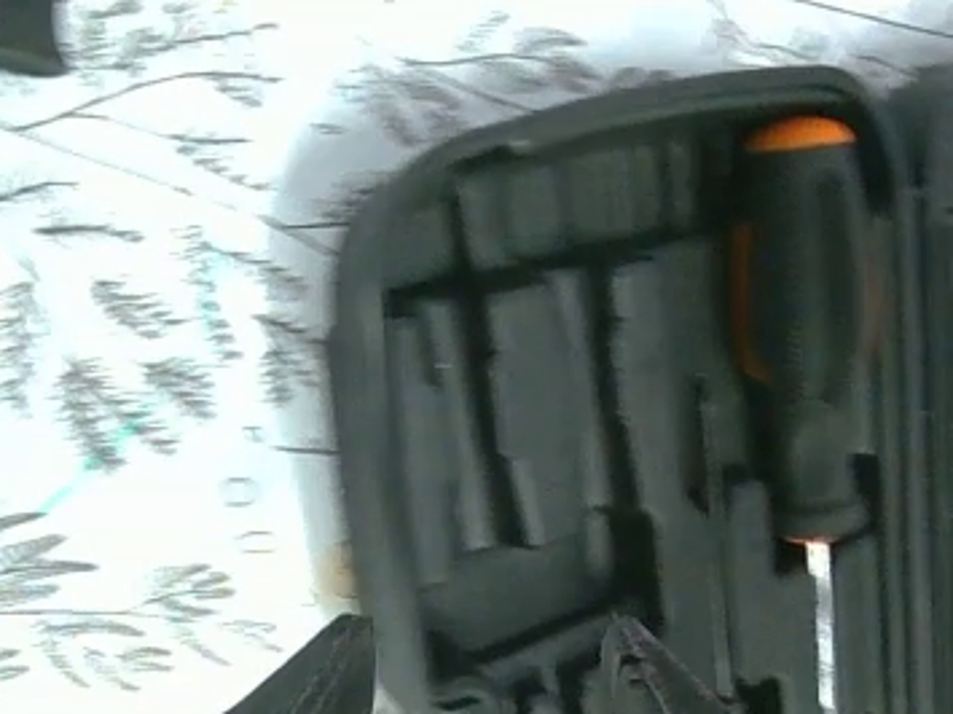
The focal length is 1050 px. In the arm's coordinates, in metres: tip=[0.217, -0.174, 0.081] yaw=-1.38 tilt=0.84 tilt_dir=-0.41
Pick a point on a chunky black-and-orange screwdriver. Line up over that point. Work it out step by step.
Chunky black-and-orange screwdriver: at (14, 38)
Going straight down, the gripper lands at: (291, 534)
Error right in the image ~ -0.045 m
Error up in the image ~ 0.086 m
Image right, in the arm's axes = (cos(yaw), sin(yaw)) = (cos(-1.38), sin(-1.38)) = (0.190, -0.982)
Image up, in the arm's axes = (-sin(yaw), cos(yaw)) = (0.982, 0.190)
Move = error right * image right + error up * image up = -0.045 * (0.190, -0.982) + 0.086 * (0.982, 0.190) = (0.076, 0.061) m
New position = tip + move = (0.217, -0.174) + (0.076, 0.061) = (0.293, -0.113) m
Length of the move = sqrt(0.076**2 + 0.061**2) = 0.097 m
Lined up to begin with (within 0.02 m)? 0.097 >= 0.02, so no
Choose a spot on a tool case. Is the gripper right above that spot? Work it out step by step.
Tool case: at (546, 417)
Going straight down, the gripper lands at: (291, 534)
Error right in the image ~ 0.043 m
Error up in the image ~ 0.023 m
Image right, in the arm's axes = (cos(yaw), sin(yaw)) = (cos(-1.38), sin(-1.38)) = (0.190, -0.982)
Image up, in the arm's axes = (-sin(yaw), cos(yaw)) = (0.982, 0.190)
Move = error right * image right + error up * image up = 0.043 * (0.190, -0.982) + 0.023 * (0.982, 0.190) = (0.031, -0.038) m
New position = tip + move = (0.217, -0.174) + (0.031, -0.038) = (0.248, -0.212) m
Length of the move = sqrt(0.031**2 + (-0.038)**2) = 0.049 m
Lined up (within 0.02 m)? 0.049 >= 0.02, so no
